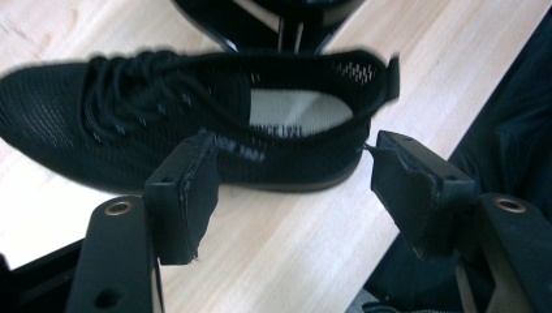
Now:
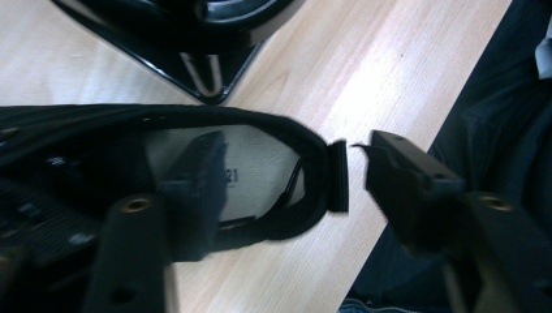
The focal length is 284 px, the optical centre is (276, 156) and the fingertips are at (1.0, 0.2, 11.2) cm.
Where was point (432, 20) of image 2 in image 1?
[465, 37]
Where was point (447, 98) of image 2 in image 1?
[472, 107]
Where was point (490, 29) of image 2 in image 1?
[516, 47]
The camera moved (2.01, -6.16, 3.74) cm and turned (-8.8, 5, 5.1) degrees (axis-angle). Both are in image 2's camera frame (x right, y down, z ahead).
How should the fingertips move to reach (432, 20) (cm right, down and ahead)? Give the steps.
Match in image 1: (465, 37)
Lens distortion: small
Corrected for the turn = (465, 37) rotated by (8.8, -5, -5.1) degrees = (432, -26)
Parallax in y = -26 - 20 = -46 px
Pixels from centre = -26 - 156 = -182 px
Depth = (focal length · move down - pixels from centre · move ahead) / parallax = (284 · (-6.16) - (-182) · 3.74) / (-46) = (-1749.44 - (-680.68)) / (-46) = -1068.76 / (-46) = 23.2 cm
Right of the camera ≈ 12.9 cm
Down from the camera ≈ -11.3 cm
From the fingertips = (right, down, depth) - fingertips = (12.9, -11.3, 23.2) - (1.0, 0.2, 11.2) = (11.9, -11.5, 12.0) cm
Would the fingertips close on that exact spot? no
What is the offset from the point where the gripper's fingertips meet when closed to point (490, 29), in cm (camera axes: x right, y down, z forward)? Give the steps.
Match in image 1: (516, 47)
Lens distortion: small
Corrected for the turn = (516, 47) rotated by (8.8, -5, -5.1) degrees = (480, -18)
Parallax in y = -18 - 29 = -47 px
Pixels from centre = -18 - 156 = -174 px
Depth = (focal length · move down - pixels from centre · move ahead) / parallax = (284 · (-6.16) - (-174) · 3.74) / (-47) = (-1749.44 - (-650.76)) / (-47) = -1098.68 / (-47) = 23.4 cm
Right of the camera ≈ 17.9 cm
Down from the camera ≈ -10.6 cm
From the fingertips = (right, down, depth) - fingertips = (17.9, -10.6, 23.4) - (1.0, 0.2, 11.2) = (16.9, -10.8, 12.2) cm
Would the fingertips close on that exact spot? no
